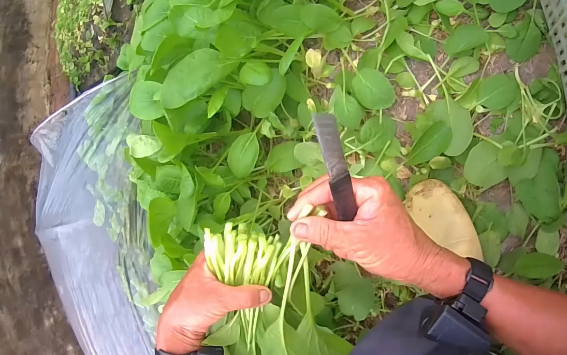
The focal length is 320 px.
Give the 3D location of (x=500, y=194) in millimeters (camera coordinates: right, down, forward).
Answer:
(307, 22, 378)

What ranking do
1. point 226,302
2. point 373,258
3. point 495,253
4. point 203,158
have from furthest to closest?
point 203,158 → point 495,253 → point 226,302 → point 373,258

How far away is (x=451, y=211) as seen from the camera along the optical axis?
1.292ft

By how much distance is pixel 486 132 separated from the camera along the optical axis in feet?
1.214

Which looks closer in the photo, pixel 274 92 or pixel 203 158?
pixel 274 92

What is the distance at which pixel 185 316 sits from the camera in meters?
0.307

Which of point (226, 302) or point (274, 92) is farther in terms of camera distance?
point (274, 92)

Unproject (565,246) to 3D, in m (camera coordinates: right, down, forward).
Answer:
(0.416, 0.102, 0.326)

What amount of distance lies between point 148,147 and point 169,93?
0.131 metres

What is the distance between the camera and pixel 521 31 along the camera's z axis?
0.300 metres

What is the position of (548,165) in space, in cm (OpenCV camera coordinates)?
(34.7, -2.1, 31.3)

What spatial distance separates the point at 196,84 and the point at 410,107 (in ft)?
0.997

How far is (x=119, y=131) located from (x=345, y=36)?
0.934 m

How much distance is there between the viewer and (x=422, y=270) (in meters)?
0.254

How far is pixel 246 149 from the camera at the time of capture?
49.5 cm

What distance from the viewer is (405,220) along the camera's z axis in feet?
0.858

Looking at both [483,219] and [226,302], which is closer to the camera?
[226,302]

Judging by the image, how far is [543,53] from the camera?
0.989ft

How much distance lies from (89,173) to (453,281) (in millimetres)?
1162

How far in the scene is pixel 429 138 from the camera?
0.401m

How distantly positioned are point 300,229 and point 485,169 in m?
0.261

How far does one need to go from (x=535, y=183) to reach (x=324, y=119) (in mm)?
316

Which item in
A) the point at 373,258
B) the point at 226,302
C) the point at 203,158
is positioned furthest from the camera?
the point at 203,158
